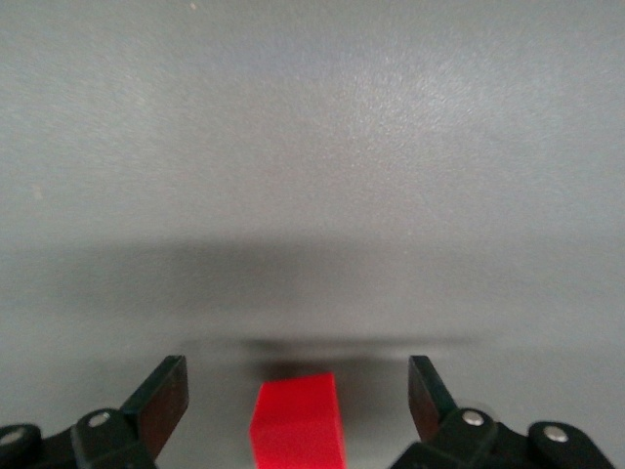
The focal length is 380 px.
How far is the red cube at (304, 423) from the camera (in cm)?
14.6
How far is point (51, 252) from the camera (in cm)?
16.9
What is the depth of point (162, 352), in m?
0.176
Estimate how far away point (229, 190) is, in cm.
16.8
